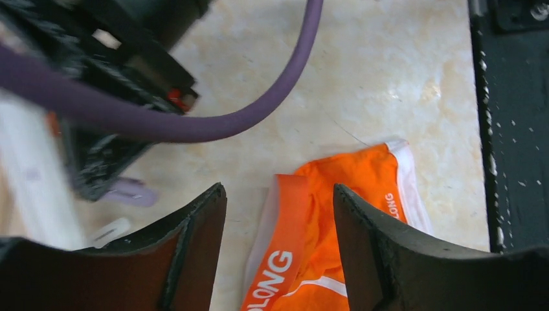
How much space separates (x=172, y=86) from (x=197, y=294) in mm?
109

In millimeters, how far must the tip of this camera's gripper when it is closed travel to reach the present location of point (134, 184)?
117

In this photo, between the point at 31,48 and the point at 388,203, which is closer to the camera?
the point at 31,48

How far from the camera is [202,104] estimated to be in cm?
28.8

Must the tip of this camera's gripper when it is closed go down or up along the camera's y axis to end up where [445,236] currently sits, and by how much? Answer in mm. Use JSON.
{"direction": "down", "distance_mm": 55}

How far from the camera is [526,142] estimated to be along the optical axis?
25.1cm

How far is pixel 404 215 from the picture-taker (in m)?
0.25

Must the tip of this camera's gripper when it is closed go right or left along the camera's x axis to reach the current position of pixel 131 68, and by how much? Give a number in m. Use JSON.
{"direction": "left", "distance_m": 0.074}

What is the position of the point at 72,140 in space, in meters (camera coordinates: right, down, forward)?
(-0.114, -0.008, 0.153)

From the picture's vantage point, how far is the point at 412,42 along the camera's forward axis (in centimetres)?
27.2

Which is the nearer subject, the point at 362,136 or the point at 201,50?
the point at 362,136

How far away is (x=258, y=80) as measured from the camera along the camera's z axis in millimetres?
284

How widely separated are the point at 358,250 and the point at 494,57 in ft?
0.88

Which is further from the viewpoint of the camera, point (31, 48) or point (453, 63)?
point (453, 63)

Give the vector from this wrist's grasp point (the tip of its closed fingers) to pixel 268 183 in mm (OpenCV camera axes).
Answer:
(-10, 8, 125)

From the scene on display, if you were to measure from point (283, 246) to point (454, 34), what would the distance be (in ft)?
0.84

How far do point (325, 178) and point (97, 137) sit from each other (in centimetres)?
18.0

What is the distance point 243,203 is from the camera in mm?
275

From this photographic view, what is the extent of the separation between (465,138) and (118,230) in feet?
1.16

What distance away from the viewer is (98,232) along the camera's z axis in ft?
0.94

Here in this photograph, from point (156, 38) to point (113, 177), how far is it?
0.304 feet

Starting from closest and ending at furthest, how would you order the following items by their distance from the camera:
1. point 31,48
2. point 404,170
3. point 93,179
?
point 31,48
point 93,179
point 404,170

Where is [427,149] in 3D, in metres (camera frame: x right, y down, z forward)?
(0.140, -0.006, 0.262)

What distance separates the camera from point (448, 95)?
10.40 inches

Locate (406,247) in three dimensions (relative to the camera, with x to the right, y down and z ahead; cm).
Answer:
(3.1, 2.3, 6.8)

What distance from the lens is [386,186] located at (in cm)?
24.6

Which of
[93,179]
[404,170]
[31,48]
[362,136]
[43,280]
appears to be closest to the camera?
[43,280]
